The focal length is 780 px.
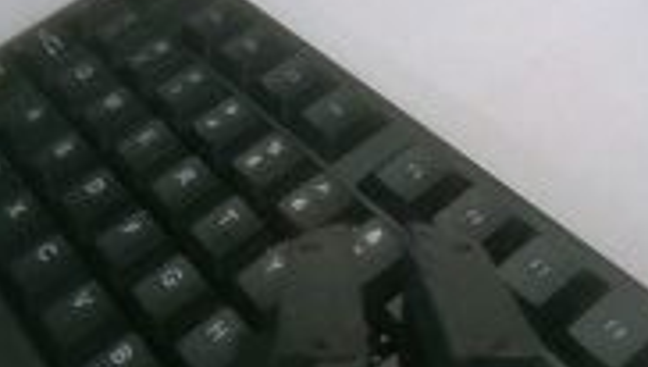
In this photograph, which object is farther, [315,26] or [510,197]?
[315,26]

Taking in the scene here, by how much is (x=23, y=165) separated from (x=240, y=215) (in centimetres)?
6.9

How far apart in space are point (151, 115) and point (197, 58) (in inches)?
0.99

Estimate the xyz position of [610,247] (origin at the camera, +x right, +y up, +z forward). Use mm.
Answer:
(68, -15, 183)

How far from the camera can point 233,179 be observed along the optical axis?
0.192 meters

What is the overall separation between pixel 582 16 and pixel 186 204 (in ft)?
0.441

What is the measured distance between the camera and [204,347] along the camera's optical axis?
0.159 m

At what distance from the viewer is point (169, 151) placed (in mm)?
199

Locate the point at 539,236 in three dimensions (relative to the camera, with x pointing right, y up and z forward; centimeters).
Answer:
(4.6, -1.2, 16.5)

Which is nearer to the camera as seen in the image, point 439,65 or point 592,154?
point 592,154

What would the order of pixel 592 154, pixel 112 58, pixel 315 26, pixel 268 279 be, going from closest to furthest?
pixel 268 279 < pixel 592 154 < pixel 112 58 < pixel 315 26

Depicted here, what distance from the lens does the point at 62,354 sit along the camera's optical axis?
6.52 inches

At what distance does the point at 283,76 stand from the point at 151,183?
0.045 metres

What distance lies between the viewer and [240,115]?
0.202 meters

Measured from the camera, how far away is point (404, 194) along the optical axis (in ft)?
0.578

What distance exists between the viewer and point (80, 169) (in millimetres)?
202

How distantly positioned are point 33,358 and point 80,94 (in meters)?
0.083

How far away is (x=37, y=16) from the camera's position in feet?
0.910

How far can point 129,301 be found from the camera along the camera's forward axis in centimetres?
17.4

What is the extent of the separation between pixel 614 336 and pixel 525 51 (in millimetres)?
108

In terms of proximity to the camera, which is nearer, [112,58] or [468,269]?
[468,269]

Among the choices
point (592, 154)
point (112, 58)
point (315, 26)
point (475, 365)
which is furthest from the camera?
point (315, 26)

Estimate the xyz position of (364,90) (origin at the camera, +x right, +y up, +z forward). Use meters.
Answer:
(0.010, 0.024, 0.204)
